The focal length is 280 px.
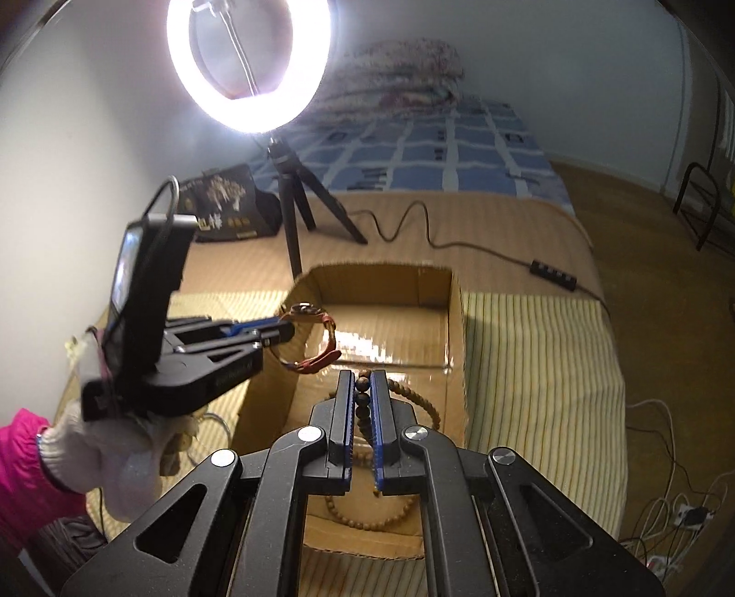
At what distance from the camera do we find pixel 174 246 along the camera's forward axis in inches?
4.57

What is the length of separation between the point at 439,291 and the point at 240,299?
11.21 inches

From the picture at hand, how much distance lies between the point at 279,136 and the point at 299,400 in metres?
0.309

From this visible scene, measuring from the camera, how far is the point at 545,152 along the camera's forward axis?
1.142m

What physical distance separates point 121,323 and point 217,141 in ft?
3.135

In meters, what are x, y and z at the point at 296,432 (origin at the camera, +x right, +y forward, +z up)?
(-0.019, 0.077, -0.038)

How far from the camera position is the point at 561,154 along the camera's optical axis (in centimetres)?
110.8

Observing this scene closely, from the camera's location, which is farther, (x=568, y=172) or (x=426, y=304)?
(x=568, y=172)

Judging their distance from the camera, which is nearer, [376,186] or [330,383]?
[330,383]

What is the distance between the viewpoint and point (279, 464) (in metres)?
0.064

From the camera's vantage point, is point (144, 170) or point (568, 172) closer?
point (144, 170)

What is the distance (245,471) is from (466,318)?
0.931ft

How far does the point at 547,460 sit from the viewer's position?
189 millimetres

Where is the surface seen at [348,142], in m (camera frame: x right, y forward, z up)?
(-0.040, 0.786, 0.516)

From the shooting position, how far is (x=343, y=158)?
2.295ft

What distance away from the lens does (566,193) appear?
443mm

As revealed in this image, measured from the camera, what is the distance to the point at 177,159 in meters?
0.636
